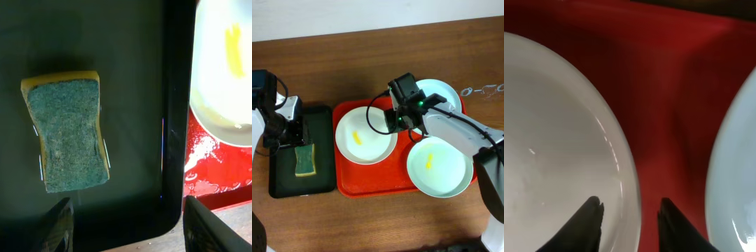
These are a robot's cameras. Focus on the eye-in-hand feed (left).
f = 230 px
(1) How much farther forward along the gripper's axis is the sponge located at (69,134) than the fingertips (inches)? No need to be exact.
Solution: Approximately 3 inches.
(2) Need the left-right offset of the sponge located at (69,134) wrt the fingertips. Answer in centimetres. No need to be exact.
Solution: 5 centimetres to the left.
